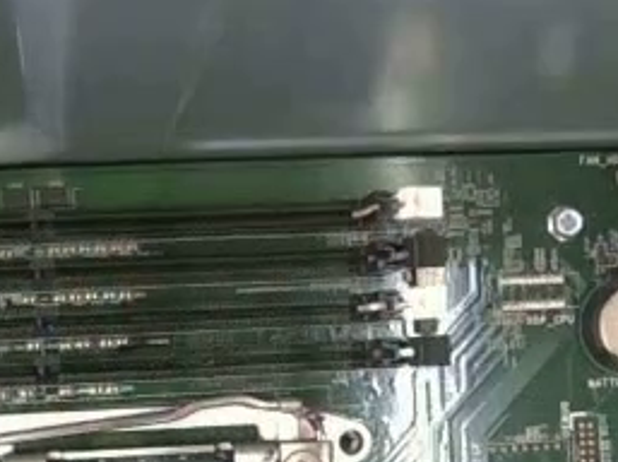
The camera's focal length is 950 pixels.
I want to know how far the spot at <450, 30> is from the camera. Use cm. about 15.1 cm
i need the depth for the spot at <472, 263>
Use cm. about 22.7 cm
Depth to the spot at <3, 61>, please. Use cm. about 14.5 cm
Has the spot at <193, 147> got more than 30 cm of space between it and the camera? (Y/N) N
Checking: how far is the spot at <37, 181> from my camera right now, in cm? about 20.4 cm
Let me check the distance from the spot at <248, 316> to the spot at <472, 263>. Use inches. about 2.1 in
